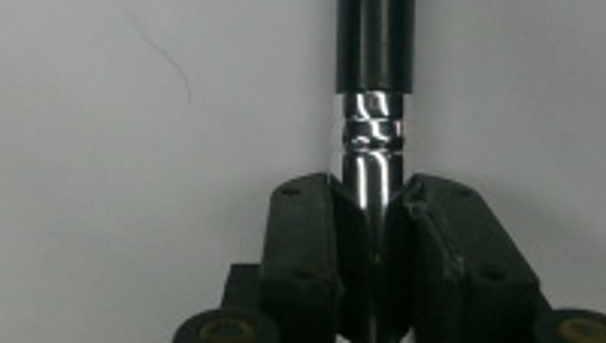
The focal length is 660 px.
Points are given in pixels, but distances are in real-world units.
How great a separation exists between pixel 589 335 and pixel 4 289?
0.094 meters

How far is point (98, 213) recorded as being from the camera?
113 millimetres

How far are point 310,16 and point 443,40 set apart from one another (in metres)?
0.022

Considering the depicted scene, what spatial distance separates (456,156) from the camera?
11.0 cm

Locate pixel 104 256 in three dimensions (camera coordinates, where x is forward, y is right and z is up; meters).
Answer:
(0.113, -0.034, -0.015)

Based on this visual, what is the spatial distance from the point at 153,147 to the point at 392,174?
45mm

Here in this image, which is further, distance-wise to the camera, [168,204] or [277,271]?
[168,204]

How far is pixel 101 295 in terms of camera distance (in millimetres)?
113

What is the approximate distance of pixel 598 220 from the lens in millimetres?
110

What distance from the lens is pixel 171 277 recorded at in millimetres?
113

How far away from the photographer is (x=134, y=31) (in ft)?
0.365

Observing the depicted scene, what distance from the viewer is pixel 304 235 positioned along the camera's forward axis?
0.078 m

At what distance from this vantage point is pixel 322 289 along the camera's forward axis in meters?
0.069

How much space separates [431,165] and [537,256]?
0.94 inches

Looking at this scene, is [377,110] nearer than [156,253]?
Yes

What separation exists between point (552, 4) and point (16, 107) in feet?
0.300

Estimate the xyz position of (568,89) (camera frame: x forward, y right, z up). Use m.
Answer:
(0.109, 0.044, 0.014)

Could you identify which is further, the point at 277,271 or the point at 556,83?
the point at 556,83

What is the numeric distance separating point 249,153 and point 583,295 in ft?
0.202

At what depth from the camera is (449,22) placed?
0.109 m

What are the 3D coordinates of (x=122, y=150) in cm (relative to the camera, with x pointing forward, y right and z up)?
(11.2, -3.0, 0.4)
